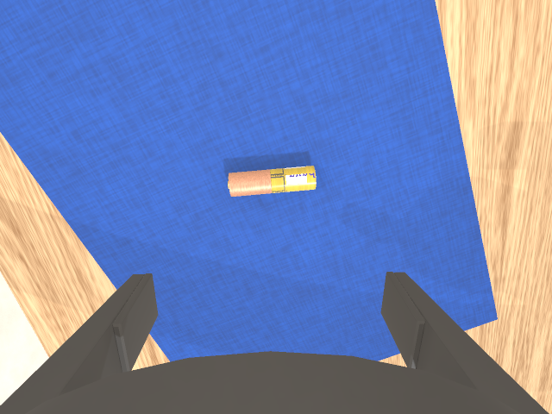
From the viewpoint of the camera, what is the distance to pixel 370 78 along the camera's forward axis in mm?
241

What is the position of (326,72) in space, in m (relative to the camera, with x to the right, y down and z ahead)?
(0.036, -0.096, 0.238)

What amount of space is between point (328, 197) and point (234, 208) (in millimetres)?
77

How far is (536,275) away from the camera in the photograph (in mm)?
316

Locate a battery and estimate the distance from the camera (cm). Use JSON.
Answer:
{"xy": [272, 181], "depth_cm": 24.7}

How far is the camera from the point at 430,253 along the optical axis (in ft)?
0.982

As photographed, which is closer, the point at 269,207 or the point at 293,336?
the point at 269,207

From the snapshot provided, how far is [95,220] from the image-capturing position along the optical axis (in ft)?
0.885

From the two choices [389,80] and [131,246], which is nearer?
[389,80]

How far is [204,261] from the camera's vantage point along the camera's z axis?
0.290 m

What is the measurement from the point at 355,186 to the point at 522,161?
13.7 cm

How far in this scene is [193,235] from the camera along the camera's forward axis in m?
0.280

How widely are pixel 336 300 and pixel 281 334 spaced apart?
6.4cm

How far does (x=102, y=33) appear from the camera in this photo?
0.725 ft

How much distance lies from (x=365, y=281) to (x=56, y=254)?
0.269 metres

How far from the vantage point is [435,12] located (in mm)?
227

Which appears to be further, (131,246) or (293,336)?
(293,336)

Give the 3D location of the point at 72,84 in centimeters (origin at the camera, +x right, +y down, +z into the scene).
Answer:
(-14.1, -8.5, 23.2)
